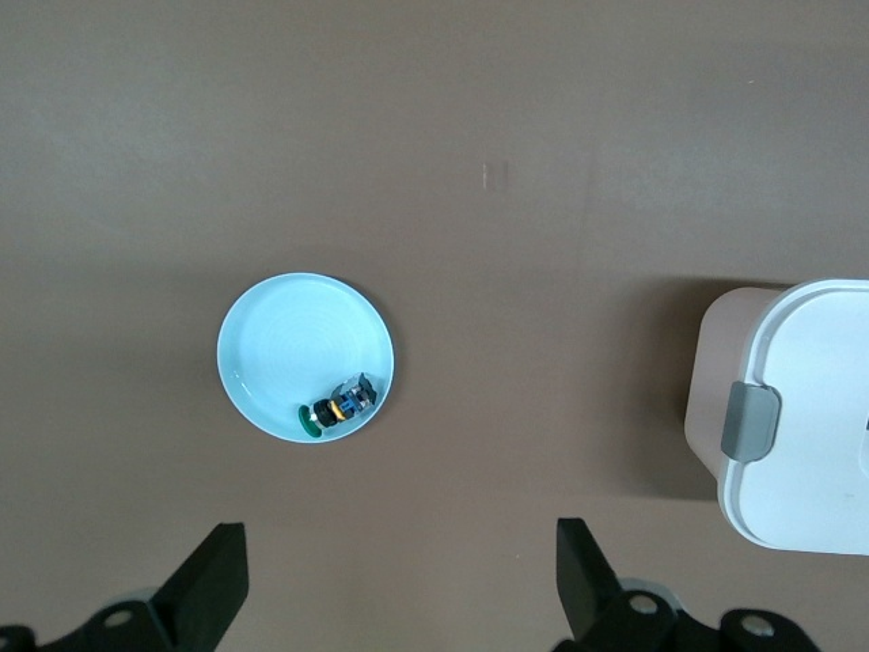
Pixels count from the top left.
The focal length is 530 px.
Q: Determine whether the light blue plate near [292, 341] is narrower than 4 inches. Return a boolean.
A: false
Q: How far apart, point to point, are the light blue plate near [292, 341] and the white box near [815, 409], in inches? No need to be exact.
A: approx 19 inches
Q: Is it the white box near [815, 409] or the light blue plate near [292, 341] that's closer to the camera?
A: The white box.
